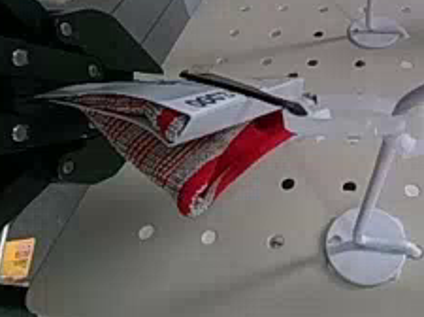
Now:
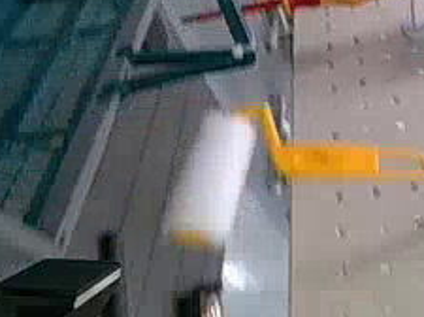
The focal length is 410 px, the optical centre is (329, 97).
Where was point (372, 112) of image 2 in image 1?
out of view
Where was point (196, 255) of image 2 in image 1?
hidden
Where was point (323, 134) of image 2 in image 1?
out of view
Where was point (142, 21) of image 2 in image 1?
out of view
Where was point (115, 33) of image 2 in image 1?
out of view
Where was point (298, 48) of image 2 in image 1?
out of view
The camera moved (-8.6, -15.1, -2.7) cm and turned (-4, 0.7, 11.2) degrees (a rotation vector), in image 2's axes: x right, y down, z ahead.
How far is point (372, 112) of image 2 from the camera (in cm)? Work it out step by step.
Match in image 1: out of view, so can't triangulate
Estimated depth ≈ 36.7 cm
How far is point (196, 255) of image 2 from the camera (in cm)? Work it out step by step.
Match in image 1: hidden, so can't triangulate
Estimated depth ≈ 71.7 cm
